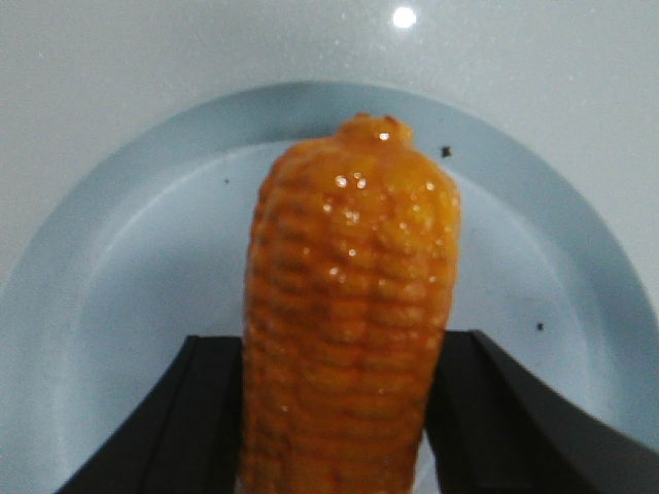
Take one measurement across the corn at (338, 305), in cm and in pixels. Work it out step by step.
Physical size: about 3.9 cm
Edges: (246, 300), (449, 311)
Apparent size = sqrt((449 - 246)^2 + (311 - 300)^2) = 203 px
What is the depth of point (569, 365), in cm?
14.9
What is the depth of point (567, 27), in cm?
16.3
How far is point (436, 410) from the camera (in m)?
0.100
